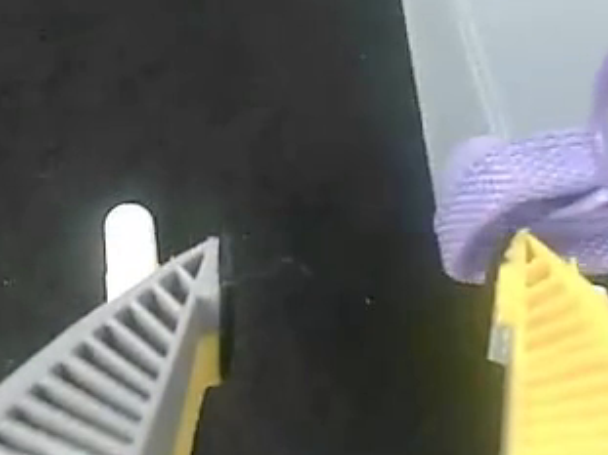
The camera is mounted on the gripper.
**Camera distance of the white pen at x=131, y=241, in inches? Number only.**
8.3

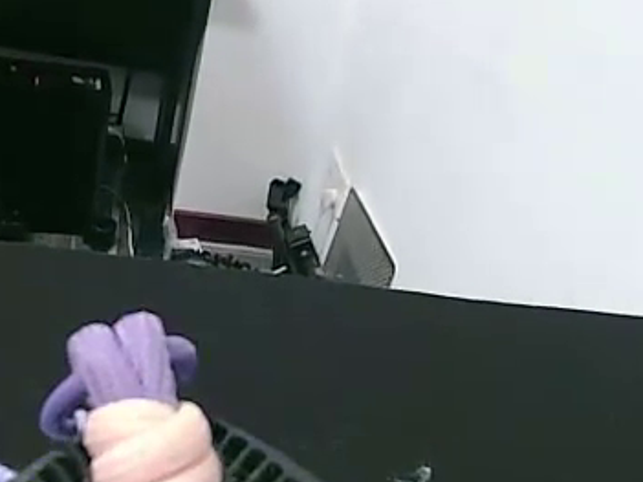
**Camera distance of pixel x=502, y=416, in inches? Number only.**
17.9

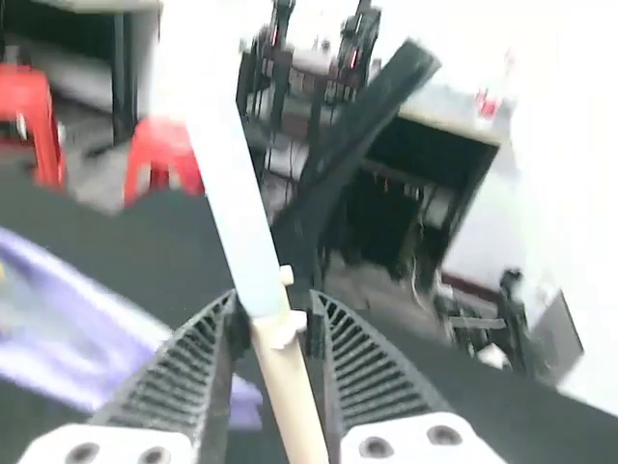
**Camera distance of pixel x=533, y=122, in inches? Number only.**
60.9

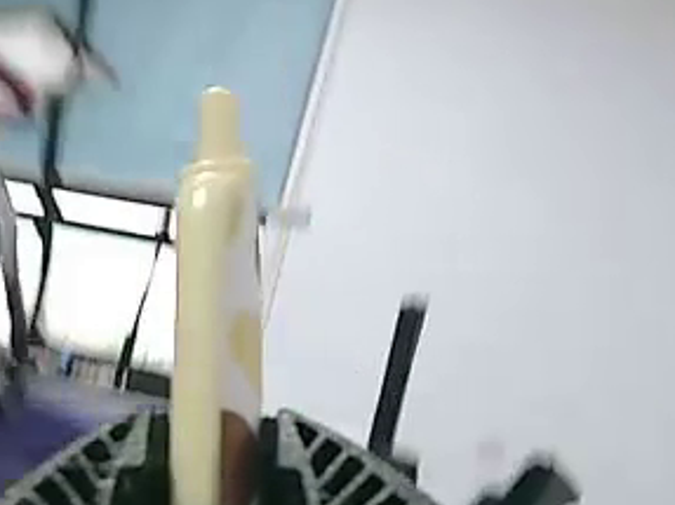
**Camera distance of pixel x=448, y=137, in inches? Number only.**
81.1

